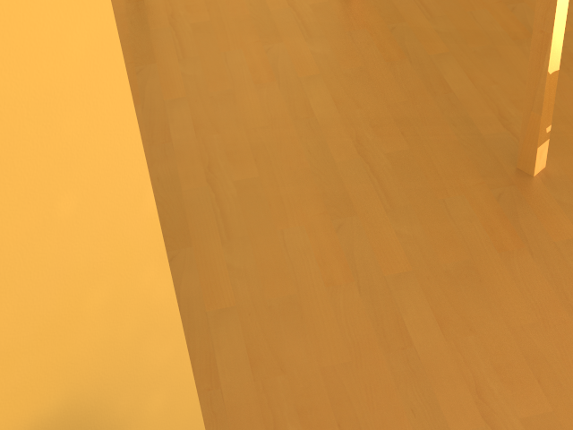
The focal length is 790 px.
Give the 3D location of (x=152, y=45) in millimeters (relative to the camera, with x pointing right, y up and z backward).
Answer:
(-413, 523, -2458)

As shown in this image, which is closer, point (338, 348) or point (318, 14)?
point (338, 348)

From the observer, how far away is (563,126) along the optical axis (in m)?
2.06

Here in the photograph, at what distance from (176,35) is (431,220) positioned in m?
1.11

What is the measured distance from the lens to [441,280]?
1.69 m

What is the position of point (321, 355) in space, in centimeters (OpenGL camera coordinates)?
(7, -28, -157)

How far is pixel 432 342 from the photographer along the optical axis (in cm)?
158

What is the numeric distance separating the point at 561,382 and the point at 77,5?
3.80 feet

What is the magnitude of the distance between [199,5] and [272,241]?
44.8 inches

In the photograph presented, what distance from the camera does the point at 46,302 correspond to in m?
0.83

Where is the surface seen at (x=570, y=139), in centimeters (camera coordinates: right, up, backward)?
(72, 19, -202)

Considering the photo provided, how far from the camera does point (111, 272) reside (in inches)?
35.9

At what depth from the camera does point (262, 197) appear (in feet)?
6.29

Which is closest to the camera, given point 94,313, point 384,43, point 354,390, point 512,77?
point 94,313

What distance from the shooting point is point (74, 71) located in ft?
2.47

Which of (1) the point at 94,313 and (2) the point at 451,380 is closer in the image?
(1) the point at 94,313

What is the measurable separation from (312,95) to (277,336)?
0.85 metres

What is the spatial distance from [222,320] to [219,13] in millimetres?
1279

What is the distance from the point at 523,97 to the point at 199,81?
903mm

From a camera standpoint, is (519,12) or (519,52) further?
(519,12)

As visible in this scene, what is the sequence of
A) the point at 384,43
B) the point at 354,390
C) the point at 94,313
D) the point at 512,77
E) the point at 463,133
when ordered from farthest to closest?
1. the point at 384,43
2. the point at 512,77
3. the point at 463,133
4. the point at 354,390
5. the point at 94,313

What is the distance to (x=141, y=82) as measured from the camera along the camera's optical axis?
2308mm

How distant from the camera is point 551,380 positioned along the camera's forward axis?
4.91 ft
